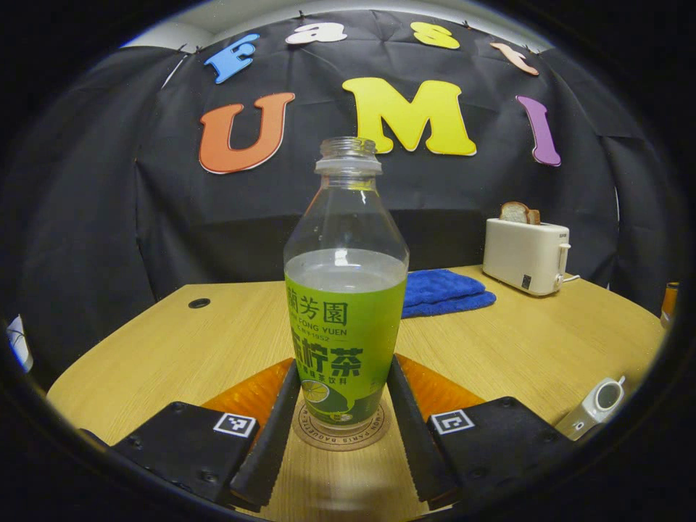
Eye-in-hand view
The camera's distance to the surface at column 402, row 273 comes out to 4 inches.
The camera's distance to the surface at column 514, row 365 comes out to 7 inches.
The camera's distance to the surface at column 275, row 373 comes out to 5 inches.
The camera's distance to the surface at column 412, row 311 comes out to 13 inches.
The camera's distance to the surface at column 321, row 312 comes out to 4 inches.
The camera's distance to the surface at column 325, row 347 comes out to 4 inches.
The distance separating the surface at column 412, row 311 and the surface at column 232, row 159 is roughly 22 inches.
